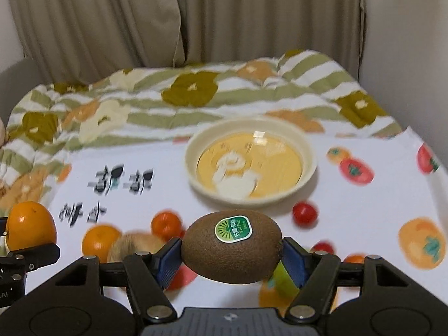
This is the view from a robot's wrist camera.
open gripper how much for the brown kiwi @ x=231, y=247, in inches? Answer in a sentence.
The brown kiwi @ x=231, y=247 measures 2.1 in across.
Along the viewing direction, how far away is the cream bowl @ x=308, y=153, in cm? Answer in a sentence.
The cream bowl @ x=308, y=153 appears at a camera distance of 35.2 cm.
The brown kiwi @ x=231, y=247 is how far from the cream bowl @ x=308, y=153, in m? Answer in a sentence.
Going straight from the cream bowl @ x=308, y=153 to the brown kiwi @ x=231, y=247 covers 0.274 m.
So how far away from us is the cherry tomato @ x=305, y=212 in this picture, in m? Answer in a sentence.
The cherry tomato @ x=305, y=212 sits 0.281 m from the camera.
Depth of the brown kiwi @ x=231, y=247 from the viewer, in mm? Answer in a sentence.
In this image, the depth of the brown kiwi @ x=231, y=247 is roughly 118 mm.
